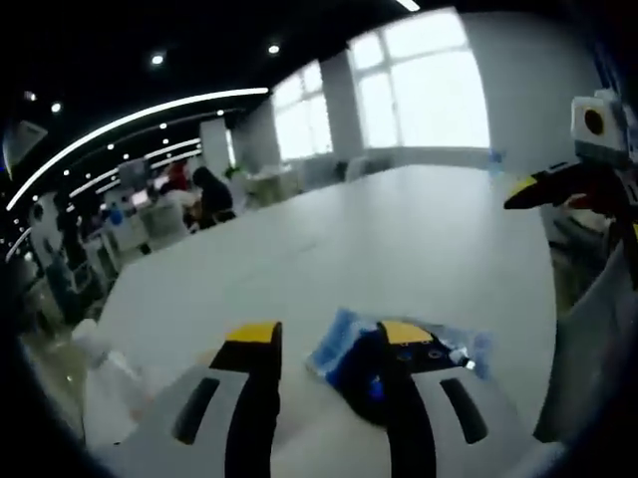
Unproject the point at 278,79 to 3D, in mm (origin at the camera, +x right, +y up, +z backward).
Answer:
(-1032, 3282, -3514)

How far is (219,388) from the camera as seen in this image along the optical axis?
0.051 metres

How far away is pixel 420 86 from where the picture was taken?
6.056ft

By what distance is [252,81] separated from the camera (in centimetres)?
329.6

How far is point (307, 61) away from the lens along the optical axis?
2813 millimetres

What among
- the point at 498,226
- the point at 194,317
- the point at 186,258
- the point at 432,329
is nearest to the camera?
the point at 432,329

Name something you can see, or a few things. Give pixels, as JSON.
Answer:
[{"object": "blurred bottle", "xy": [115, 383]}]

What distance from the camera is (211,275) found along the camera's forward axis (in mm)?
478

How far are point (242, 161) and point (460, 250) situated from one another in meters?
6.496

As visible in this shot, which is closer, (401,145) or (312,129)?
(401,145)

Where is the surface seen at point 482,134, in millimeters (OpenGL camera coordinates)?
(1618, 1034, -1578)

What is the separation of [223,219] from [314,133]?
224.1 cm

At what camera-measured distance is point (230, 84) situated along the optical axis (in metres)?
3.086

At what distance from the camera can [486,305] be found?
24.3cm

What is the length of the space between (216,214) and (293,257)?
6.774 feet

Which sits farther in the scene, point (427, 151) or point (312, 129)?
point (312, 129)

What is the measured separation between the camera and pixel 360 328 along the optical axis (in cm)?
24.6

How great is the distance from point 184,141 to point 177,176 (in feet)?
3.171
